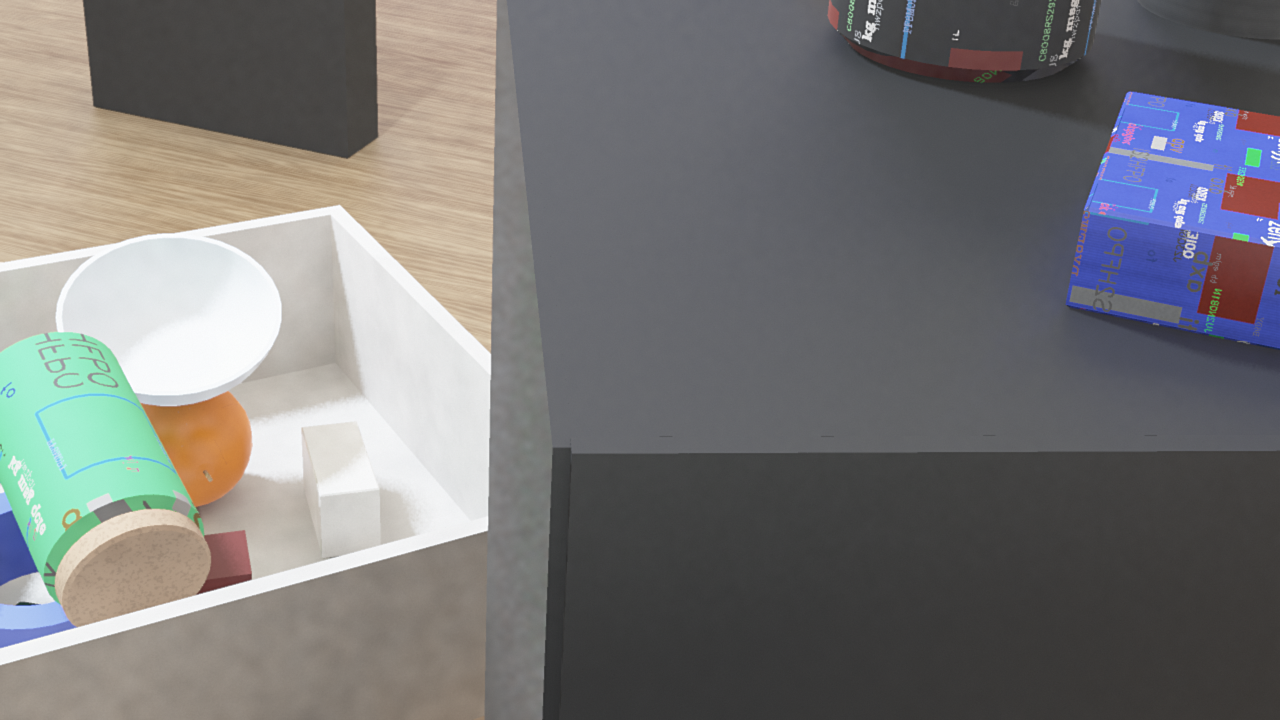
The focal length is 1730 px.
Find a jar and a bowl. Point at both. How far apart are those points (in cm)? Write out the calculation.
Jar: pixel (93, 482), depth ≈ 82.4 cm
Bowl: pixel (175, 314), depth ≈ 107.7 cm
Offset in the image plane ≈ 9.1 cm
Depth offset = 107.7 - 82.4 = 25.3 cm
Straight-line distance = sqrt(offset in the image plane^2 + depth offset^2) = sqrt(9.1^2 + 25.3^2) = 26.9 cm
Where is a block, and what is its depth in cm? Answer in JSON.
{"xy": [340, 488], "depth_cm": 102.3}
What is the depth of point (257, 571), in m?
1.024
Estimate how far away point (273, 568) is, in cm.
102.7
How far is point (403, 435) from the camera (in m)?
1.156
